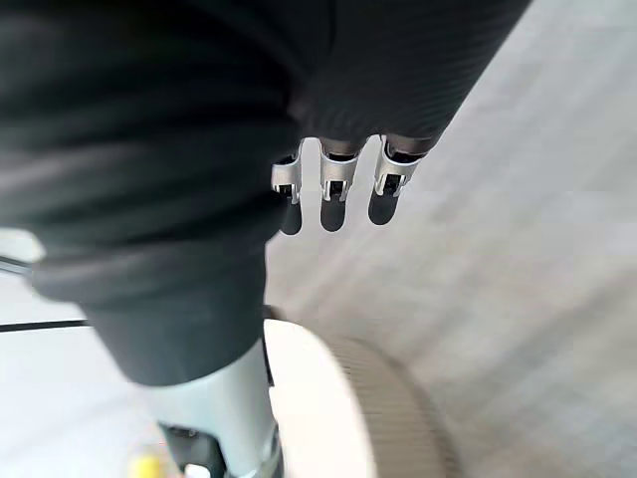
How far does the spot at pixel 472,214 lie from the point of view of this shot? In centimetres, please. Leave out the unit. 63.1
How far does the spot at pixel 335,302 lie from the point of view of this shot? In centimetres, please. Leave out the unit. 87.1
How far does the spot at pixel 465,239 lie from the point of view of this shot? In centimetres, please. Leave out the unit. 62.7
